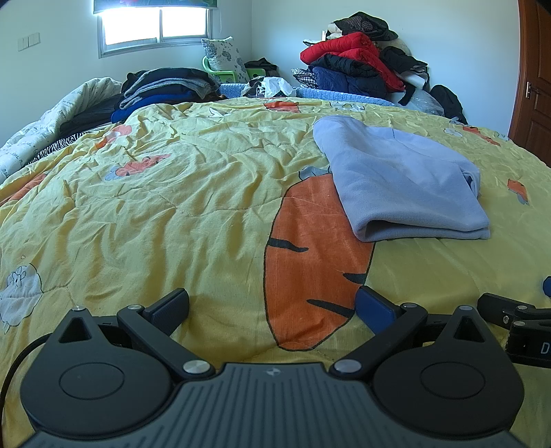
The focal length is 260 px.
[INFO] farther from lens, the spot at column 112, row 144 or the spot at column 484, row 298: The spot at column 112, row 144.
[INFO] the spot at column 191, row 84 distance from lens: 581 mm.
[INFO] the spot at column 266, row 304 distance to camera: 142 mm.
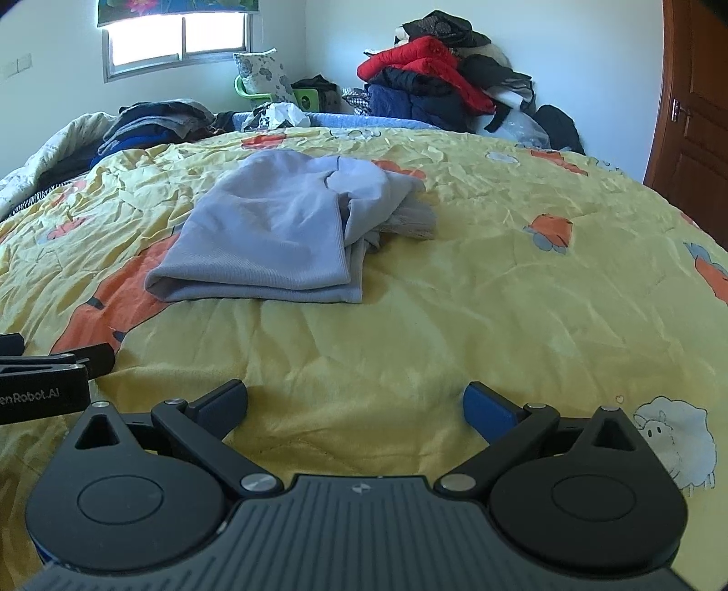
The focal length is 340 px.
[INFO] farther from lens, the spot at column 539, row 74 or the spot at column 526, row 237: The spot at column 539, row 74.
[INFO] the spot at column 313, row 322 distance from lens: 184 mm.
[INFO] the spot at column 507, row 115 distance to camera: 1376 mm.
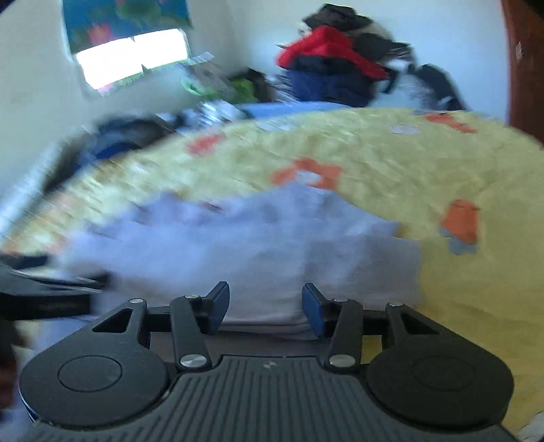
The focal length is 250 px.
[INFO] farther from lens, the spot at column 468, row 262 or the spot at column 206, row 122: The spot at column 206, row 122.
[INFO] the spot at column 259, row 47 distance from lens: 2084 mm.
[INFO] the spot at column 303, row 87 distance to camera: 1281 mm.
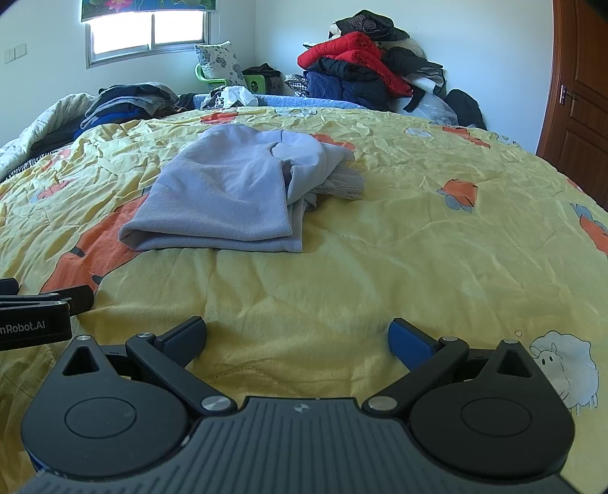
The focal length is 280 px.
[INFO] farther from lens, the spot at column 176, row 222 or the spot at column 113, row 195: The spot at column 113, row 195.
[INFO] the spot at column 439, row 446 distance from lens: 40 mm.
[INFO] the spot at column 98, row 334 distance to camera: 133 mm.
